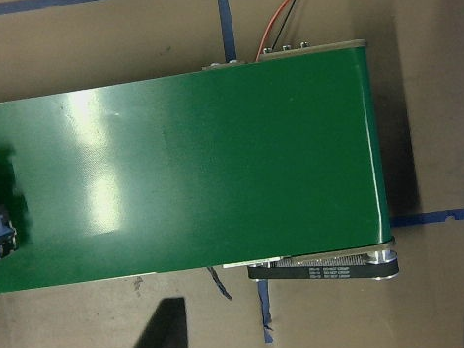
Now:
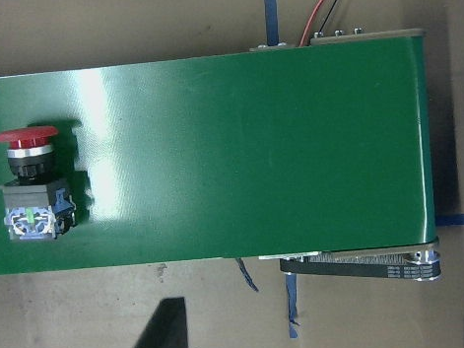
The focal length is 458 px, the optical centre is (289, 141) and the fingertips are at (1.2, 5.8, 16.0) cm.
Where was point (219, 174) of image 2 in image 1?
[170, 189]
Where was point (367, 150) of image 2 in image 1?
[320, 158]
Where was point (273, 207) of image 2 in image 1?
[231, 217]
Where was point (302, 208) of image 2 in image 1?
[260, 216]
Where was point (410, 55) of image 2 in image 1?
[355, 65]
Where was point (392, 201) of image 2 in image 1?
[346, 205]
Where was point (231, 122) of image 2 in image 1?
[183, 139]
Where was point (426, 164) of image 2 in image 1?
[377, 168]
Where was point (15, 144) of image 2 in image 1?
out of view
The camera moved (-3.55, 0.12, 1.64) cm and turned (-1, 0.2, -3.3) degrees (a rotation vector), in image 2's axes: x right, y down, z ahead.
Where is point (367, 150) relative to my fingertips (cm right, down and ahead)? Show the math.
Match in image 1: (320, 158)
Lens distortion: small
Without the rotation = (320, 158) rotated by (1, -0.2, 3.3) degrees = (318, 152)
Disparity in x = 318 - 367 = -49 px
Pixels from centre = 318 - 289 = 29 px
Depth = (focal length * move right - pixels from centre * move ahead) / disparity = (458 * (-3.55) - 29 * 1.64) / (-49) = (-1625.9 - 47.56) / (-49) = -1673.46 / (-49) = 34.2 cm
Right of the camera = (x - centre x) * depth / focal length = (367 - 289) * 34.2 / 458 = 5.8 cm
Down from the camera = (y - centre y) * depth / focal length = (150 - 141) * 34.2 / 458 = 0.7 cm
From the fingertips = (right, down, depth) - fingertips = (5.8, 0.7, 34.2) - (1.2, 5.8, 16.0) = (4.6, -5.1, 18.2) cm
If I closed now, would that point be between the fingertips? no
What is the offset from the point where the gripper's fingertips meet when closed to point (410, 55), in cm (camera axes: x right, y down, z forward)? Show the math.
Match in image 1: (355, 65)
Lens distortion: small
Without the rotation = (355, 65) rotated by (1, -0.2, 3.3) degrees = (358, 61)
Disparity in x = 358 - 410 = -52 px
Pixels from centre = 358 - 289 = 69 px
Depth = (focal length * move right - pixels from centre * move ahead) / disparity = (458 * (-3.55) - 69 * 1.64) / (-52) = (-1625.9 - 113.16) / (-52) = -1739.06 / (-52) = 33.4 cm
Right of the camera = (x - centre x) * depth / focal length = (410 - 289) * 33.4 / 458 = 8.8 cm
Down from the camera = (y - centre y) * depth / focal length = (55 - 141) * 33.4 / 458 = -6.3 cm
From the fingertips = (right, down, depth) - fingertips = (8.8, -6.3, 33.4) - (1.2, 5.8, 16.0) = (7.6, -12.1, 17.4) cm
If I closed now, would that point be between the fingertips? no
